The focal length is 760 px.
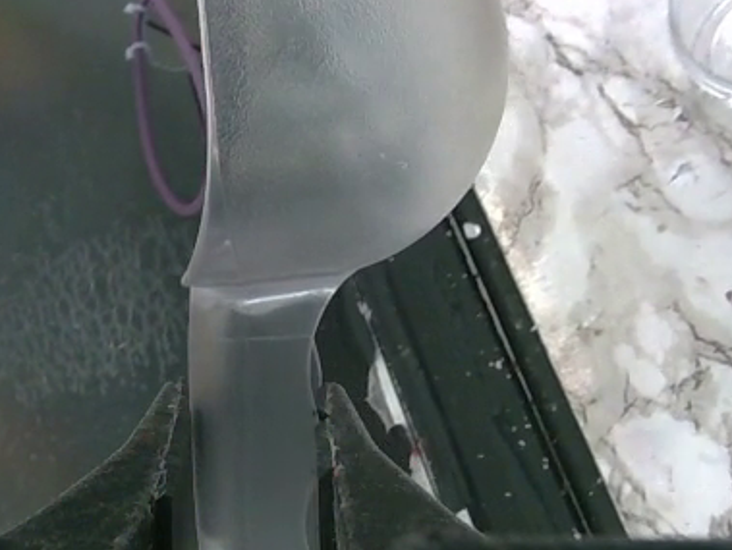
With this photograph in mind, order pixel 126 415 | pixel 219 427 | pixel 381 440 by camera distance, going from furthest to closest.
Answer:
1. pixel 126 415
2. pixel 381 440
3. pixel 219 427

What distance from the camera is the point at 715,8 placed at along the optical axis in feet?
1.185

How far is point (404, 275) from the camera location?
41.8 centimetres

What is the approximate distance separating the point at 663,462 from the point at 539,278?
101mm

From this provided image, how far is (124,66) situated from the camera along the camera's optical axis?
1.827ft

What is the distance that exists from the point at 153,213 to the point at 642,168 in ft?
1.036

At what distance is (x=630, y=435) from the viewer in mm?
349

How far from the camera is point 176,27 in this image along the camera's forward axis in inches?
20.96

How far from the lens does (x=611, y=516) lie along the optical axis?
13.70 inches

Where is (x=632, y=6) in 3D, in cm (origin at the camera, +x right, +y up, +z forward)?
(12.8, 13.0, 38.1)

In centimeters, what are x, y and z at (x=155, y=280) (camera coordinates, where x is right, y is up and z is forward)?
(-14.4, -0.4, 50.8)

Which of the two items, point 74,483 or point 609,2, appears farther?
point 74,483

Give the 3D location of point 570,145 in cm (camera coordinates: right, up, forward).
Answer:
(10.0, 6.3, 38.5)

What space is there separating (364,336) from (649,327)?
147 mm

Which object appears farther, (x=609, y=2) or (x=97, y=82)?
(x=97, y=82)

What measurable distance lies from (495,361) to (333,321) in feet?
0.319

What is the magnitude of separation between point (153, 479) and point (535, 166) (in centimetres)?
33.0

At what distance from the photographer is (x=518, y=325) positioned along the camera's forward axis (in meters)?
0.383

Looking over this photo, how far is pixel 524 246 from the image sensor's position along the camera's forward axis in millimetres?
388

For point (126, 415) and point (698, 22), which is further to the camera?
point (126, 415)

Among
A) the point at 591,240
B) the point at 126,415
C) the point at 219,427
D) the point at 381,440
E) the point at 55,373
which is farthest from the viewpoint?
the point at 55,373

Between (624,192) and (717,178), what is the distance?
0.039 meters

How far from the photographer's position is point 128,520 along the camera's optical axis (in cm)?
7.8
